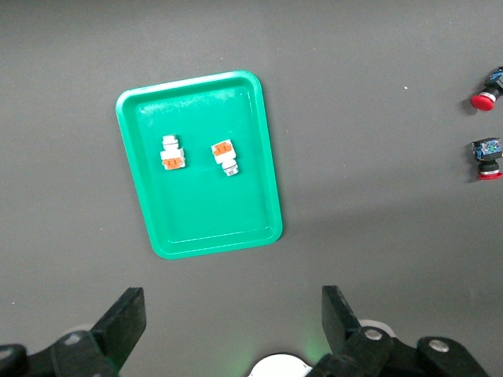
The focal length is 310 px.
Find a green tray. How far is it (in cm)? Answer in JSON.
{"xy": [201, 211], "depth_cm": 61.9}
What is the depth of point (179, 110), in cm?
57.1
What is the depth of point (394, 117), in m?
0.573
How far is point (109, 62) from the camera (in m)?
0.550
